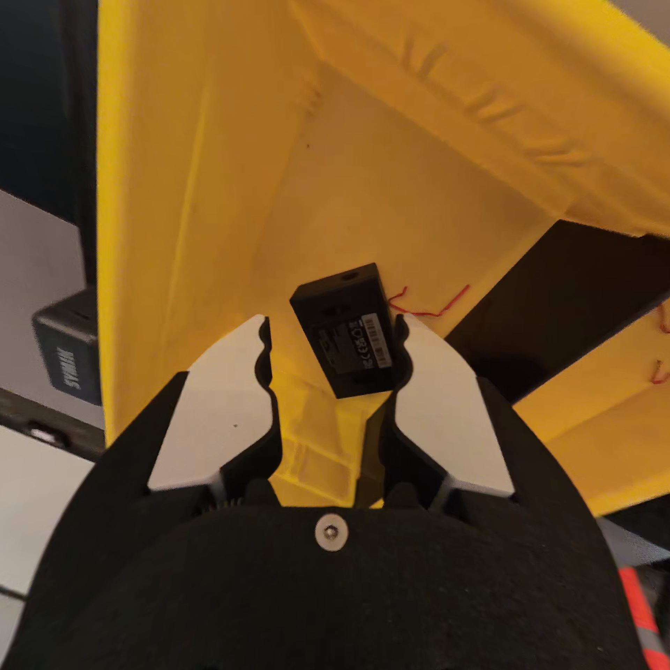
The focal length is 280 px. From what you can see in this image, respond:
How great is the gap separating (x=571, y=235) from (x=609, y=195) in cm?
4.3

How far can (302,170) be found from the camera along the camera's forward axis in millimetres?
148

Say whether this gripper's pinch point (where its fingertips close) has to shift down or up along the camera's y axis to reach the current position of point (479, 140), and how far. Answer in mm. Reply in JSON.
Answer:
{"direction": "up", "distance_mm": 65}

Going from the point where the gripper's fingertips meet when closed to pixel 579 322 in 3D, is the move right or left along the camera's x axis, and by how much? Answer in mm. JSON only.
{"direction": "right", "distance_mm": 87}

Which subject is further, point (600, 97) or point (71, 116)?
point (71, 116)

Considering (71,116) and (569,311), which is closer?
(569,311)

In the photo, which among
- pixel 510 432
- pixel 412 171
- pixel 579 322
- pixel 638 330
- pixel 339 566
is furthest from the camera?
pixel 638 330

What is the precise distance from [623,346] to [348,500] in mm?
195

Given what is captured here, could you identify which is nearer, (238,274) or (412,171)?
(412,171)

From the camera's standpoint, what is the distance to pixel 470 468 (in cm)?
6.4

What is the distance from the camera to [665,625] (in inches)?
47.97

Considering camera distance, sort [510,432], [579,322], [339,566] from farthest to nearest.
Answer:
[579,322]
[510,432]
[339,566]

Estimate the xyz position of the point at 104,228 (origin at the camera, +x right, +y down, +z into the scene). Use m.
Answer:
(-0.061, -0.028, 0.074)

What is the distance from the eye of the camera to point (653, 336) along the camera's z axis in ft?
0.54

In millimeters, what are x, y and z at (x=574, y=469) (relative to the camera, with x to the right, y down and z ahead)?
(170, 95, 199)

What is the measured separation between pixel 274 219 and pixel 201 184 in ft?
0.23

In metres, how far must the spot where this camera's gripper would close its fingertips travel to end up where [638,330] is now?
0.18

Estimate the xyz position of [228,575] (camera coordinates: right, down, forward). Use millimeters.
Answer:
(-17, 38, 44)

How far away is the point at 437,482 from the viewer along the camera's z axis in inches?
2.48

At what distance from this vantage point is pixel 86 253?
0.21 meters

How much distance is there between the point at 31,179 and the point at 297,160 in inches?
7.17

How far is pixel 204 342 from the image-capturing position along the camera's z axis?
17.7 centimetres

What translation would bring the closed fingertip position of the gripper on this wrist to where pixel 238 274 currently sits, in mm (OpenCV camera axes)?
(-58, -29, 27)

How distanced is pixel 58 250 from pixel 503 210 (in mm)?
302

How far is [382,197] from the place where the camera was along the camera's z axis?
0.15 metres

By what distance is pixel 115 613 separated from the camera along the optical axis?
0.132 feet

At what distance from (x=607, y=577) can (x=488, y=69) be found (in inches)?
4.04
